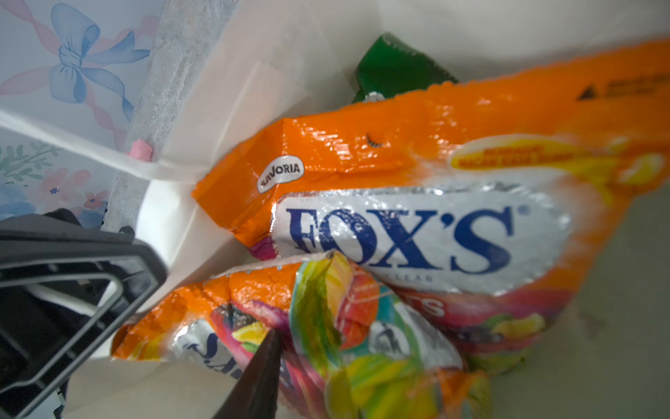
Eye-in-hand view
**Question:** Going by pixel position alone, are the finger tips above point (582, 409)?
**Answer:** yes

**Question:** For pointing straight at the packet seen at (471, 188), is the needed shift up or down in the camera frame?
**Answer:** up

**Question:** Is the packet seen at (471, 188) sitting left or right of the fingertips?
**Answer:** right

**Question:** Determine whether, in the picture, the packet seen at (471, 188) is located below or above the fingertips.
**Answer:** above

